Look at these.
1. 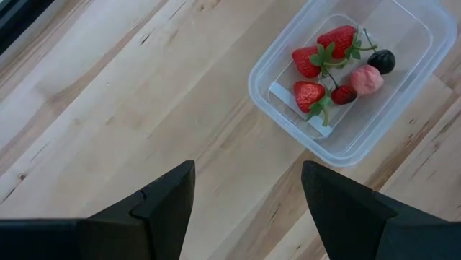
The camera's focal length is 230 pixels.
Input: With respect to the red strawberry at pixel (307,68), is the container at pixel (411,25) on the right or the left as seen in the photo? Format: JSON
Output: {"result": "right"}
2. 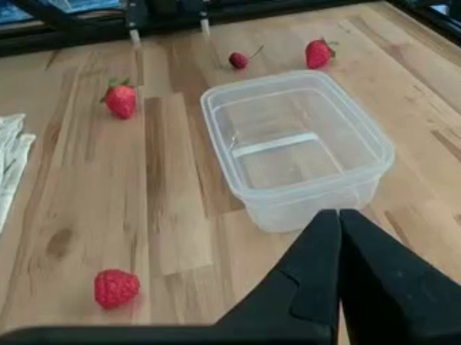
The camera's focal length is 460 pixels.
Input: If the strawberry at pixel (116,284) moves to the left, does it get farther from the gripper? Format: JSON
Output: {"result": true}
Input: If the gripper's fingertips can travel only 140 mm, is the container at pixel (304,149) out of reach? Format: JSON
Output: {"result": true}
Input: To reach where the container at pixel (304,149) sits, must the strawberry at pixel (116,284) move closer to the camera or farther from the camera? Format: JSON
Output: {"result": "farther"}
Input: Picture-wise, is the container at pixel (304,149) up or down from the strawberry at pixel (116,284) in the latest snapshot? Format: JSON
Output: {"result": "up"}
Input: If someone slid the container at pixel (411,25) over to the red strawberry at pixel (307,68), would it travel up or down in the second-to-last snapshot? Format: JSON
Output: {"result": "down"}
